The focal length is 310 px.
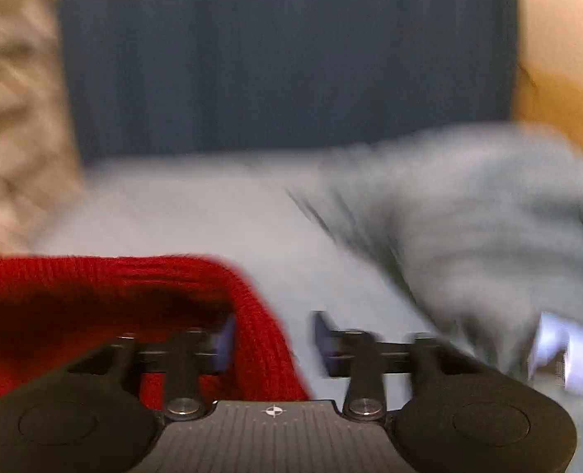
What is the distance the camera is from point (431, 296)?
1.558 ft

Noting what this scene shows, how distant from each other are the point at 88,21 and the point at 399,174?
4.256ft

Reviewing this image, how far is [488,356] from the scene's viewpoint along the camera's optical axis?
0.328m

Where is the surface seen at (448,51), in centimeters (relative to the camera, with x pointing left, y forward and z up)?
(-72.0, 108.8, 84.0)

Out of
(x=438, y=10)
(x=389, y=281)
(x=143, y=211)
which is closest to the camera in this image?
(x=389, y=281)

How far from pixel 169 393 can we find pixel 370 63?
1332mm

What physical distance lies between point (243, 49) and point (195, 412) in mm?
1240

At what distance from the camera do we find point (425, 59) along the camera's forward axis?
1.108m

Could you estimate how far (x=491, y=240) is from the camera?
1.315 ft

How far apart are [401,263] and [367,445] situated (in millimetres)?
527

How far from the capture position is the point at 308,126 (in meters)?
1.217

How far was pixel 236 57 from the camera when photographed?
1038mm

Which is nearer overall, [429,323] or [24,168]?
[429,323]

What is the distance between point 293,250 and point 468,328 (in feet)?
1.354

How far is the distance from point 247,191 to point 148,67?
678 millimetres

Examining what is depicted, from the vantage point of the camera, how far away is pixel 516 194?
1.305 ft

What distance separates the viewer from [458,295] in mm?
415

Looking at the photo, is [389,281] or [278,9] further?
[278,9]

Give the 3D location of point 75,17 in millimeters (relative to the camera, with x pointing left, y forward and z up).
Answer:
(866, 789, 920)

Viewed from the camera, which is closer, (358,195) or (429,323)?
(429,323)

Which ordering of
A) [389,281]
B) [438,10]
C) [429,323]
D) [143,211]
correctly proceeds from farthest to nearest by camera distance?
1. [438,10]
2. [143,211]
3. [389,281]
4. [429,323]

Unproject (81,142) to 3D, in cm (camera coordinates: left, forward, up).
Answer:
(92.4, 109.7, 43.0)

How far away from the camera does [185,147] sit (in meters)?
1.208
